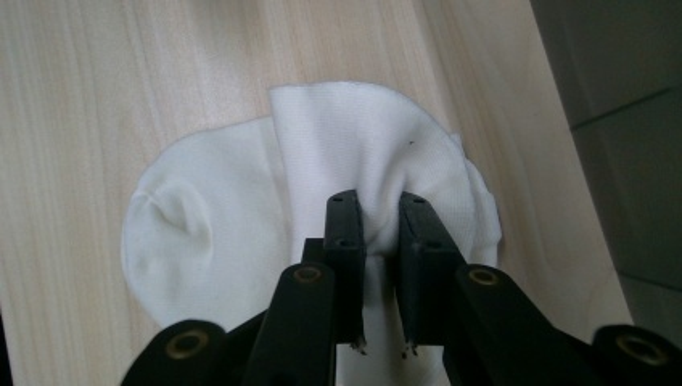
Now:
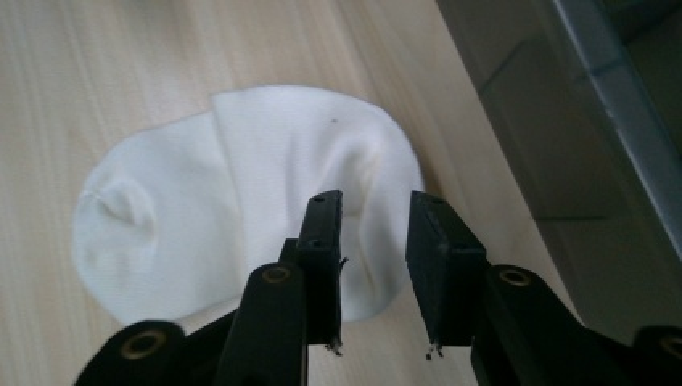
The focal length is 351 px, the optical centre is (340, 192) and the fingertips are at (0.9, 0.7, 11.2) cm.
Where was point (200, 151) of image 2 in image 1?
[261, 159]
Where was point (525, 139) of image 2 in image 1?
[632, 192]
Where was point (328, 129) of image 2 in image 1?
[400, 146]
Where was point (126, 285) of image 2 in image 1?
[178, 298]
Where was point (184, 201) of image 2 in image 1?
[242, 213]
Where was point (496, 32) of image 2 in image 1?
[624, 71]
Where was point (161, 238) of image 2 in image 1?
[217, 251]
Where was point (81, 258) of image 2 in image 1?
[132, 264]
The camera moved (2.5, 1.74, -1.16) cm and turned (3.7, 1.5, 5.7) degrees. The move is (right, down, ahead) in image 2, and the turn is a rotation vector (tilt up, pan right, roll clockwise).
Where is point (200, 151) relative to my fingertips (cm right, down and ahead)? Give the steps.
Match in image 1: (261, 159)
Lens distortion: small
With the camera's turn undone = (261, 159) rotated by (-3.7, -1.5, -5.7) degrees = (250, 190)
Parallax in x = 250 − 200 = 50 px
Pixels from centre = 250 − 340 = -90 px
Depth = (focal length × move right − pixels from centre × move ahead) / parallax = (351 × 2.5 − (-90) × (-1.16)) / 50 = (877.5 − 104.4) / 50 = 773.1 / 50 = 15.5 cm
Right of the camera = (x − centre x) × depth / focal length = (200 − 340) × 15.5 / 351 = -6.2 cm
Down from the camera = (y − centre y) × depth / focal length = (151 − 192) × 15.5 / 351 = -1.8 cm
From the fingertips = (right, down, depth) − fingertips = (-6.2, -1.8, 15.5) − (0.9, 0.7, 11.2) = (-7.1, -2.5, 4.3) cm
Between the fingers? no
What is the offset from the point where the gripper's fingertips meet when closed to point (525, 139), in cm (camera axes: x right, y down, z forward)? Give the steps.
Match in image 1: (632, 192)
Lens distortion: small
With the camera's turn undone = (632, 192) rotated by (-3.7, -1.5, -5.7) degrees = (616, 186)
Parallax in x = 616 − 525 = 91 px
Pixels from centre = 616 − 340 = 276 px
Depth = (focal length × move right − pixels from centre × move ahead) / parallax = (351 × 2.5 − 276 × (-1.16)) / 91 = (877.5 − (-320.16)) / 91 = 1197.66 / 91 = 13.2 cm
Right of the camera = (x − centre x) × depth / focal length = (525 − 340) × 13.2 / 351 = 7.0 cm
Down from the camera = (y − centre y) × depth / focal length = (139 − 192) × 13.2 / 351 = -2.0 cm
From the fingertips = (right, down, depth) − fingertips = (7.0, -2.0, 13.2) − (0.9, 0.7, 11.2) = (6.1, -2.7, 2.0) cm
Between the fingers? no
